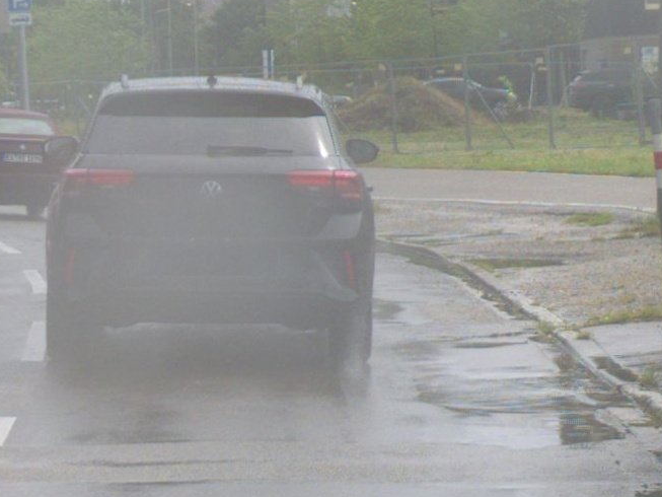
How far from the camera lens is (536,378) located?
1769cm

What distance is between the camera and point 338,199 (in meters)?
17.7

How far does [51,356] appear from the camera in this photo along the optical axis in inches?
715

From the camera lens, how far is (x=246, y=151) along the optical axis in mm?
17758

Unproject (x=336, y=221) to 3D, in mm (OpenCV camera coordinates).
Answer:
(26, -137, 17782)

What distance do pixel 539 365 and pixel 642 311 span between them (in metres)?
4.18

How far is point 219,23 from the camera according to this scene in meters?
17.6

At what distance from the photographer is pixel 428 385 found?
57.5 feet

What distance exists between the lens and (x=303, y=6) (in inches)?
704

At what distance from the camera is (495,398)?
17641 millimetres

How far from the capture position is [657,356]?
56.7 ft

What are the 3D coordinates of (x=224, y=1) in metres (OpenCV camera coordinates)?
(-0.55, -1.26, 17.82)

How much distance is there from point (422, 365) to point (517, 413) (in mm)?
687

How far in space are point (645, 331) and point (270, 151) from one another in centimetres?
292

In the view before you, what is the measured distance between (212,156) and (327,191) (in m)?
0.62

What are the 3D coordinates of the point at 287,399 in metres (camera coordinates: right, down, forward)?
(-0.20, 0.69, 16.17)

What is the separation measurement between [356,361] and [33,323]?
165 centimetres
